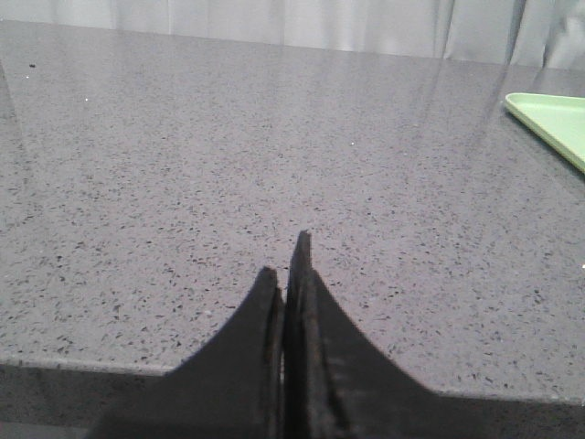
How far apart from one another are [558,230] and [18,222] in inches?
12.52

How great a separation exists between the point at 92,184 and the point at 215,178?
78 mm

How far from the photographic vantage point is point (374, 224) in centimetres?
27.3

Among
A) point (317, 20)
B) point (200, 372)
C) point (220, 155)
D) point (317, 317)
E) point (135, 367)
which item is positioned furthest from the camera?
point (317, 20)

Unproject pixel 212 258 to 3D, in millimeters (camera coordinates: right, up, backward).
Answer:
(-42, -31, -233)

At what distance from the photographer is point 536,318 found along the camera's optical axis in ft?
0.693

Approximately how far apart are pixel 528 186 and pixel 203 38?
22.12 inches

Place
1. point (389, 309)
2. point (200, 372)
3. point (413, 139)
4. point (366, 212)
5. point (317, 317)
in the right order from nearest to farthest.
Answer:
point (200, 372)
point (317, 317)
point (389, 309)
point (366, 212)
point (413, 139)

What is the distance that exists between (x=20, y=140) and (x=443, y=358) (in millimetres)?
329

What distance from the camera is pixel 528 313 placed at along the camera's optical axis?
0.704ft

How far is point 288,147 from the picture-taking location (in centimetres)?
36.6

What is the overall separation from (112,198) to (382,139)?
23.1 centimetres

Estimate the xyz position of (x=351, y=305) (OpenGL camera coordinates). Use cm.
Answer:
(2.7, -5.0, -21.0)

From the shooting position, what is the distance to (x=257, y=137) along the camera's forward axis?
38.1 cm

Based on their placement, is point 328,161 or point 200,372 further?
point 328,161

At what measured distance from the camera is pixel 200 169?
32.1cm

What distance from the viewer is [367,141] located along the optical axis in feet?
1.282

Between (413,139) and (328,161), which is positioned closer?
(328,161)

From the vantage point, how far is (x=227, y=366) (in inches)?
2.64

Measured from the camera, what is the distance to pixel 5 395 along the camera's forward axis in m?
0.176

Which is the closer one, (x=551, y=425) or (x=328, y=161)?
(x=551, y=425)

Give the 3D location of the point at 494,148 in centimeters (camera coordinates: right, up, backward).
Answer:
(17.6, 4.4, -39.6)

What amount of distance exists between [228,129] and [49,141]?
139 mm
